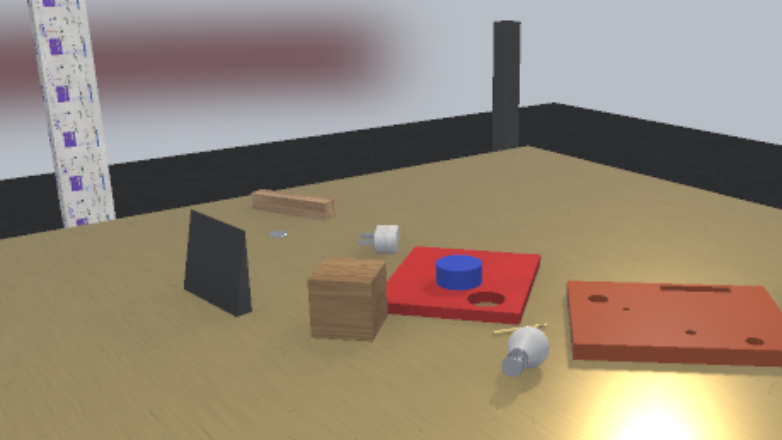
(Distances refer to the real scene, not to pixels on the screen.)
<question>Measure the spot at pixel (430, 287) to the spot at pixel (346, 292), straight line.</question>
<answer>11.7 cm</answer>
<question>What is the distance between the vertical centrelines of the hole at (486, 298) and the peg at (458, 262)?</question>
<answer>4.9 cm</answer>
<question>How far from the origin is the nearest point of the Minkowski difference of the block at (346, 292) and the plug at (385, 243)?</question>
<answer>15.5 cm</answer>
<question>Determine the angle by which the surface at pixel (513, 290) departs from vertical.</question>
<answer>89°</answer>
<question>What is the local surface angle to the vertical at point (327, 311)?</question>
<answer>0°</answer>
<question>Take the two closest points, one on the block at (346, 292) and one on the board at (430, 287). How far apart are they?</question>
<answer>0.5 cm</answer>
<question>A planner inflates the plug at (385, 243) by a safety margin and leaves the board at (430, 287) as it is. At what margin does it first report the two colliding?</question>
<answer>2.0 cm</answer>
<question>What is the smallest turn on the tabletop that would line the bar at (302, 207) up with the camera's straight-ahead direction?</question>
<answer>59°</answer>
